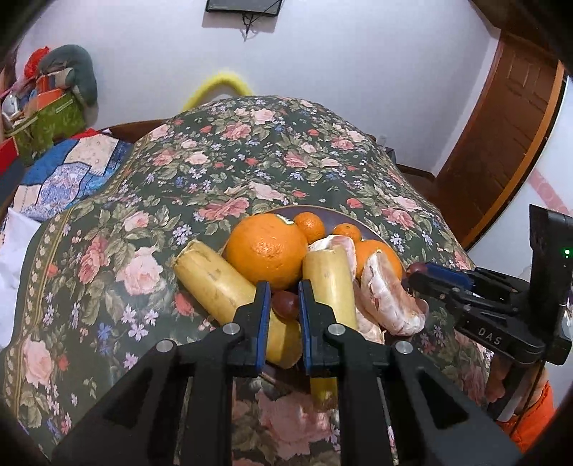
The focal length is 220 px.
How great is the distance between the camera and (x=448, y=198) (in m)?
1.695

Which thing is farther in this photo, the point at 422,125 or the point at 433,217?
the point at 422,125

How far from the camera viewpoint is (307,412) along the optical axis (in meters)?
0.120

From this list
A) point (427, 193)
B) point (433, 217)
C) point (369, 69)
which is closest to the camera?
point (433, 217)

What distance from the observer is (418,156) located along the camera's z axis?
1786 mm

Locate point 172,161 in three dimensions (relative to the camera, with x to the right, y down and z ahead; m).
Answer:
(-0.207, -0.126, 0.347)

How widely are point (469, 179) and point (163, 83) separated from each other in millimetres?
2479

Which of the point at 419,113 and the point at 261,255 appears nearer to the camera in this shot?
the point at 261,255

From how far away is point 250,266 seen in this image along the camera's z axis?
0.151 meters

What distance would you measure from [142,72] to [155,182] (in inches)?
46.97

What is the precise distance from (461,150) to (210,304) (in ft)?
7.685

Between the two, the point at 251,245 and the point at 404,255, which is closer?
the point at 251,245

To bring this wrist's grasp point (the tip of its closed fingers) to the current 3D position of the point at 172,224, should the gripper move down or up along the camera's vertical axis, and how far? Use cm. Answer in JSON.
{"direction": "up", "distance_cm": 4.2}

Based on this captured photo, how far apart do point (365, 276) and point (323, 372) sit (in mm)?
92

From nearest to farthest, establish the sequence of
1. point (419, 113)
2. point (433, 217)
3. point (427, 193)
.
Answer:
point (433, 217) < point (419, 113) < point (427, 193)

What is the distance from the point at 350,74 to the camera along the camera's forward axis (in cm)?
113.9

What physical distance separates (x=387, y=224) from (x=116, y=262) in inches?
12.65

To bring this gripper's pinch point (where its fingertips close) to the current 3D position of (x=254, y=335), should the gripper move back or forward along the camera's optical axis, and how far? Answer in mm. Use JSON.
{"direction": "back", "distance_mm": 55}

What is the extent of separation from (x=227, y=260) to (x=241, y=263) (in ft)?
0.051

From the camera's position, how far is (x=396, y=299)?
0.460ft

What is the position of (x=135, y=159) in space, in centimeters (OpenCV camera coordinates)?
(-32.5, -15.3, 37.2)

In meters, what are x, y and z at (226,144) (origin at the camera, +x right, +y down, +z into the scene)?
(-0.123, -0.175, 0.413)

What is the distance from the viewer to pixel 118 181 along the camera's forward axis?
331 mm

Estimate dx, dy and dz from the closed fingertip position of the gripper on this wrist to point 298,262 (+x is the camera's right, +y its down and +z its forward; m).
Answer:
(0.009, -0.012, 0.032)

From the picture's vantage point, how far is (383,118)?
143.3 cm

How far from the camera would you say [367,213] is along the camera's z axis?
0.293 meters

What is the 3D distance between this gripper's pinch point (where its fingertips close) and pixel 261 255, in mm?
33
